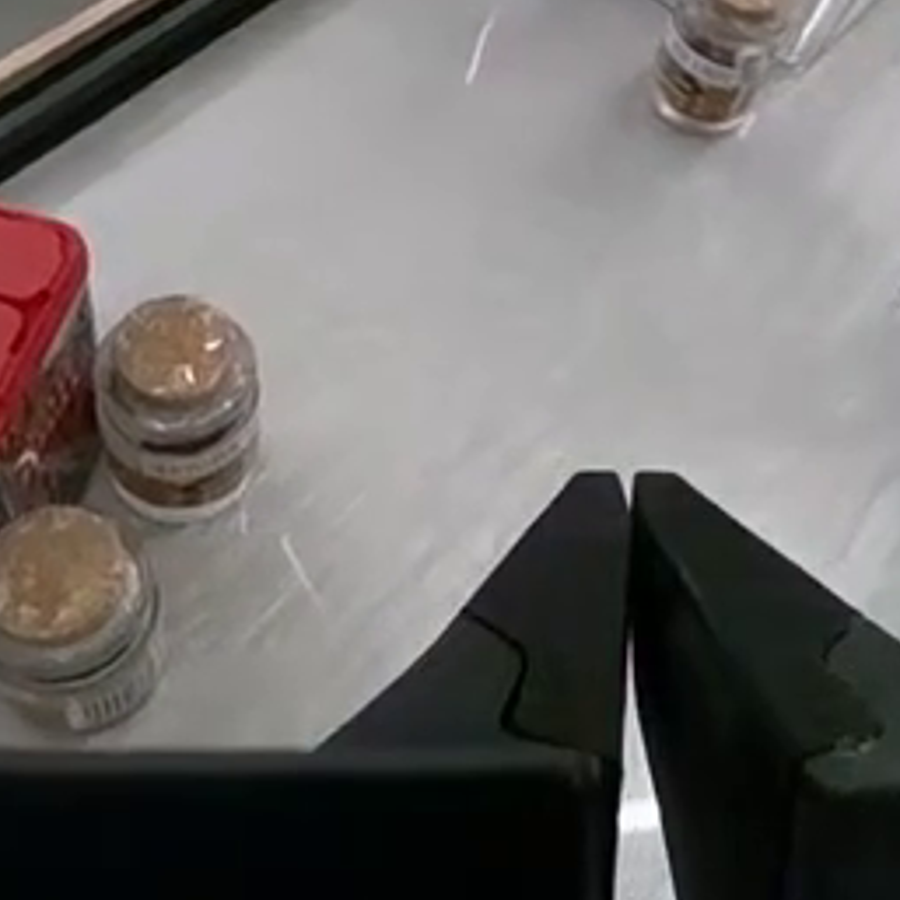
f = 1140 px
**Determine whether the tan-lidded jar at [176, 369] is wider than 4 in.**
nope

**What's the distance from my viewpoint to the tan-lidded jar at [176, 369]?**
273 mm

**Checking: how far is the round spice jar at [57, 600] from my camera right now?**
238 mm

